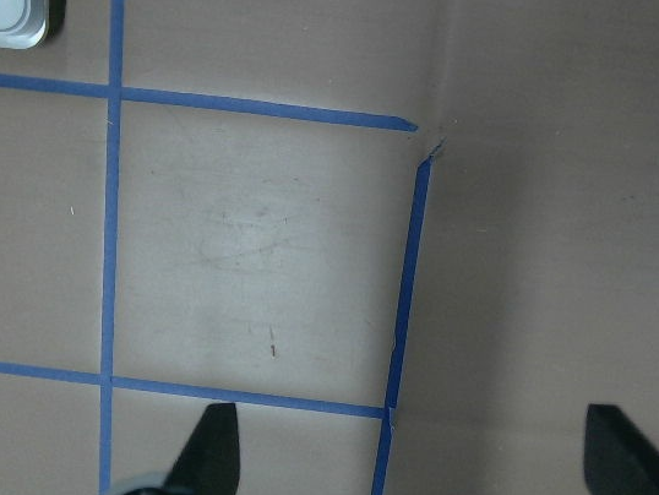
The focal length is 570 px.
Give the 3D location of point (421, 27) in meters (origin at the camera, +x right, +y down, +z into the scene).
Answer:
(0.066, -0.157, 0.403)

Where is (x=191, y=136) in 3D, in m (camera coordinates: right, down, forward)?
(-0.104, -0.084, 0.436)

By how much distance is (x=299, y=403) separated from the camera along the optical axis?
18.98 inches

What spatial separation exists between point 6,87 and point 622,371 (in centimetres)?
53.0

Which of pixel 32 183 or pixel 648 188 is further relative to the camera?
pixel 32 183

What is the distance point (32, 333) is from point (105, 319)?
0.064 metres

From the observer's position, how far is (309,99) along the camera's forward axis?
42.2cm

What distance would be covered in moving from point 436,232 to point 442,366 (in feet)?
0.370

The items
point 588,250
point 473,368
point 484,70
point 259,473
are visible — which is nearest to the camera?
point 484,70

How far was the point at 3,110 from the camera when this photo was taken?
44.1 centimetres

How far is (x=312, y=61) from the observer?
16.34 inches

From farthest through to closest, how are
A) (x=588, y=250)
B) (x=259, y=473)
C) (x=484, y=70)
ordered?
1. (x=259, y=473)
2. (x=588, y=250)
3. (x=484, y=70)

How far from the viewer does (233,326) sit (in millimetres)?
470

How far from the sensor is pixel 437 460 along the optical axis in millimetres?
487

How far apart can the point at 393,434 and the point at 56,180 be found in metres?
0.338

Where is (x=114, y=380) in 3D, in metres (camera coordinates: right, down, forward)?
(-0.178, 0.110, 0.489)

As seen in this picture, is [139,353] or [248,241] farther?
[139,353]

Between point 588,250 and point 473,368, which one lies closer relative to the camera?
point 588,250

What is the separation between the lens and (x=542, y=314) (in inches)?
17.72

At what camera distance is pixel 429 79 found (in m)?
0.412

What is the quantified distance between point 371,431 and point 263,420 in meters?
0.091

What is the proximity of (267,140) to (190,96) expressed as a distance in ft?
0.213

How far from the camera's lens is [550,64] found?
403 millimetres
